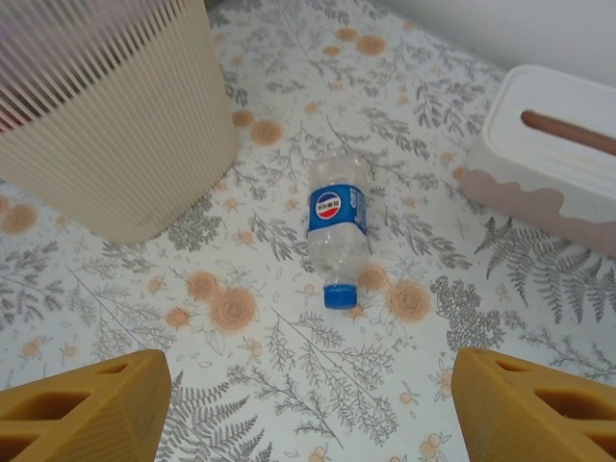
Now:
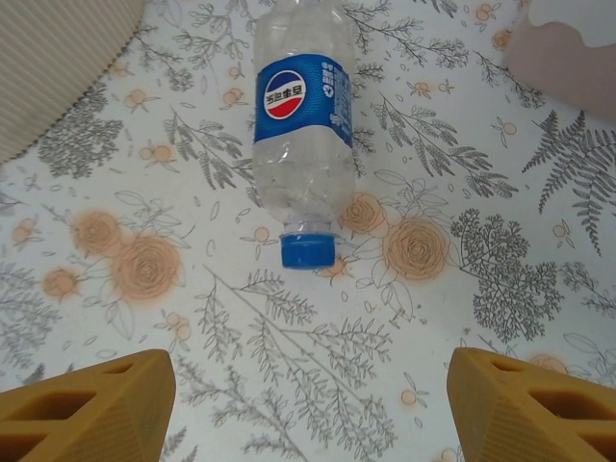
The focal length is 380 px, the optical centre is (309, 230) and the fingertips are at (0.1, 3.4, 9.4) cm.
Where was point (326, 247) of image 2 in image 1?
[352, 293]
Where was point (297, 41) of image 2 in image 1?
[334, 174]
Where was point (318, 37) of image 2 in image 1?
[346, 171]
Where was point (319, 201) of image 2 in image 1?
[346, 269]
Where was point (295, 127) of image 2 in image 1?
[334, 223]
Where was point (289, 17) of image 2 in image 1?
[330, 162]
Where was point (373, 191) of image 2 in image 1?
[380, 263]
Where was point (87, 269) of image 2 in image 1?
[195, 309]
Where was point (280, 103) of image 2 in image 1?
[326, 210]
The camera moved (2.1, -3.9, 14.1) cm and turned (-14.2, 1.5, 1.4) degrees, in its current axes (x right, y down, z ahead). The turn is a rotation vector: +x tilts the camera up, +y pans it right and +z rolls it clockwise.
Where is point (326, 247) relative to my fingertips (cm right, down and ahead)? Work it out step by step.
In image 1: (352, 293)
Lens distortion: small
With the camera's turn undone = (352, 293) rotated by (14.2, -1.5, -1.4) degrees = (342, 197)
Disparity in y = 197 - 247 = -50 px
Pixels from centre = 197 - 230 = -33 px
Depth = (focal length * move down - pixels from centre * move ahead) / disparity = (380 * (-3.9) - (-33) * 14.1) / (-50) = (-1482 - (-465.3)) / (-50) = -1016.7 / (-50) = 20.3 cm
Right of the camera = (x - centre x) * depth / focal length = (326 - 309) * 20.3 / 380 = 0.9 cm
Down from the camera = (y - centre y) * depth / focal length = (247 - 230) * 20.3 / 380 = 0.9 cm
Offset = (right, down, depth) - fingertips = (0.9, 0.9, 20.3) - (0.1, 3.4, 9.4) = (0.8, -2.5, 10.9) cm
Is that point where the fingertips would close? no
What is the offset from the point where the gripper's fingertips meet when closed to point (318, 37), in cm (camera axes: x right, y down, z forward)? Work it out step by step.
In image 1: (346, 171)
Lens distortion: small, but the point shifts too little to triangulate reliably
Depth ≈ 21.7 cm
Right of the camera = (x - centre x) * depth / focal length = (318 - 309) * 21.7 / 380 = 0.5 cm
Down from the camera = (y - centre y) * depth / focal length = (37 - 230) * 21.7 / 380 = -11.0 cm
Offset = (right, down, depth) - fingertips = (0.5, -11.0, 21.7) - (0.1, 3.4, 9.4) = (0.4, -14.4, 12.3) cm
Is that point where the fingertips would close? no
